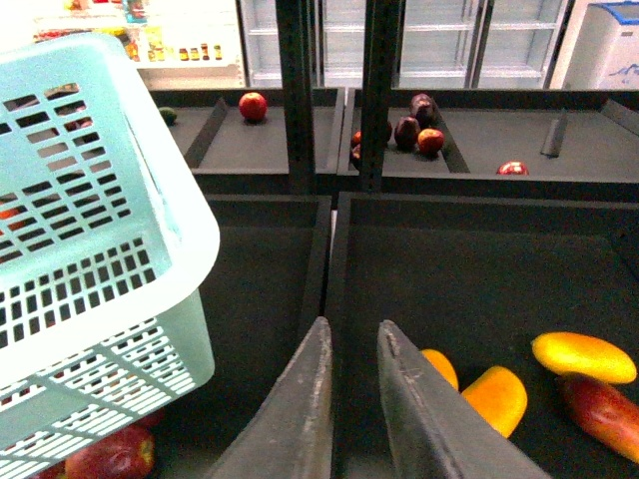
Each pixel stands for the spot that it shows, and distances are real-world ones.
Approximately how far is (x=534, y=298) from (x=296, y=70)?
58.8 cm

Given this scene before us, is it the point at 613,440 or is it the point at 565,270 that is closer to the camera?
the point at 613,440

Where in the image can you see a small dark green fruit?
(168, 114)

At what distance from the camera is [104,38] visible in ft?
1.053

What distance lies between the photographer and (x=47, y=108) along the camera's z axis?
330 mm

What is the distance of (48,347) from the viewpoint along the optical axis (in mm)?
156

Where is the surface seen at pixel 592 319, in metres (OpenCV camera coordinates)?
(0.438, 0.121, 0.632)

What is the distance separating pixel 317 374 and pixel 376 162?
787 millimetres

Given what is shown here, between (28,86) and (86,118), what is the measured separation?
4.4cm

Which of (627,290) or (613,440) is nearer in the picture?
(613,440)

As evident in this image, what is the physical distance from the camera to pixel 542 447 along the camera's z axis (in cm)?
47.0

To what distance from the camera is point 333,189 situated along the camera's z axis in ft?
3.023

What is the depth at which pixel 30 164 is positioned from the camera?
35.0 cm

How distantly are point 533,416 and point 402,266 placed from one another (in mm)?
328

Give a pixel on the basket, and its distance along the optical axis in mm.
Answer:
[100,258], 428 mm

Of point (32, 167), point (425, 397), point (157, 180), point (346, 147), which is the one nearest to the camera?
point (425, 397)

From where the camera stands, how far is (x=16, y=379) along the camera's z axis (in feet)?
0.496

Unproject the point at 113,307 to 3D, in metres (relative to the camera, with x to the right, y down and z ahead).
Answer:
(-0.087, 0.027, 0.166)

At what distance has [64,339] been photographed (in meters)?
0.158
